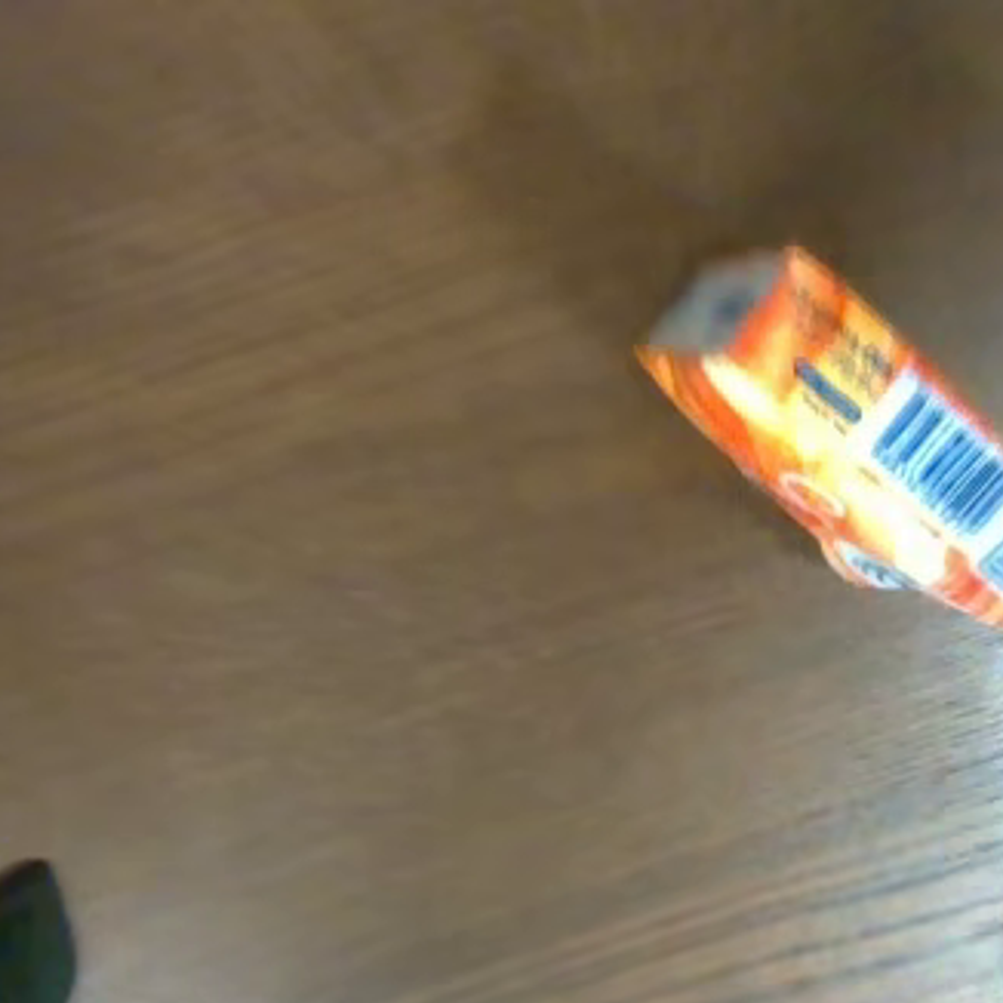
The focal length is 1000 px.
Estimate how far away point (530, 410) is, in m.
0.207
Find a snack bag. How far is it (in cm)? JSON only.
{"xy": [801, 383], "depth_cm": 15.6}
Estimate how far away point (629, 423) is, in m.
0.210
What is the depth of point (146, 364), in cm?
19.7
